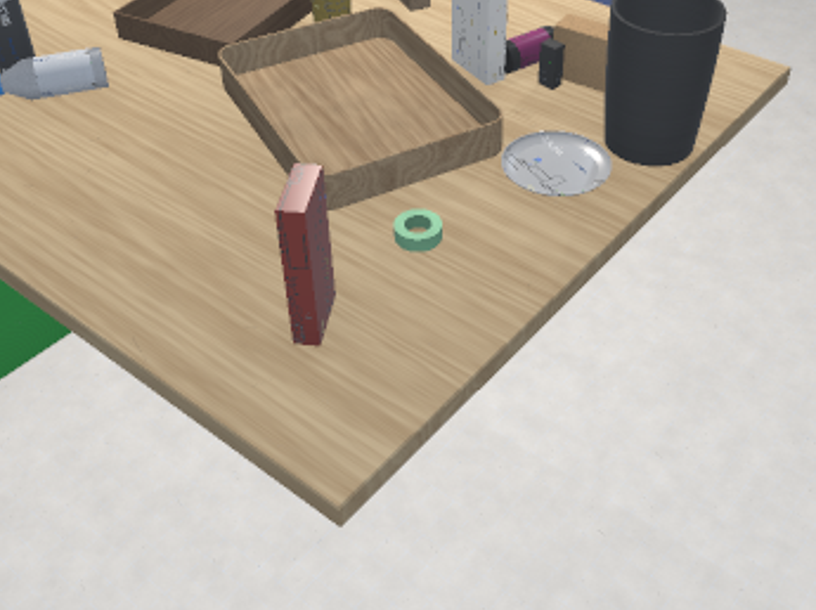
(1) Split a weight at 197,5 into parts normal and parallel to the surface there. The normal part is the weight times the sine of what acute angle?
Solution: 89°.
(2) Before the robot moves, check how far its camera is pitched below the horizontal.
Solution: 44°.
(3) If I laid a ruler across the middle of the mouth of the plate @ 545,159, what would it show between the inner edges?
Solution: 136 mm.
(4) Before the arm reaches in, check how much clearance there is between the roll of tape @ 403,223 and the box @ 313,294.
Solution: 105 mm.
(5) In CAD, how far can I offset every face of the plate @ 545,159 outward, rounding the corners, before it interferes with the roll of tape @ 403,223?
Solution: 119 mm.
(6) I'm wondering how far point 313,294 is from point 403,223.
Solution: 201 mm.
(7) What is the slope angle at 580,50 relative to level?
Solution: 90°.
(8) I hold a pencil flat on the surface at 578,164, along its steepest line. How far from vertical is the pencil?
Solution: 90°.
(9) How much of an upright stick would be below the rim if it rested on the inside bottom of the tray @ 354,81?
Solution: 49 mm.
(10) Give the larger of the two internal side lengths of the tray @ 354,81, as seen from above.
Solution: 346 mm.
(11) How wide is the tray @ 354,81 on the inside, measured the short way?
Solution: 263 mm.
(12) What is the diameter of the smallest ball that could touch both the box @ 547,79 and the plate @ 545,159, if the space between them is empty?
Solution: 116 mm.
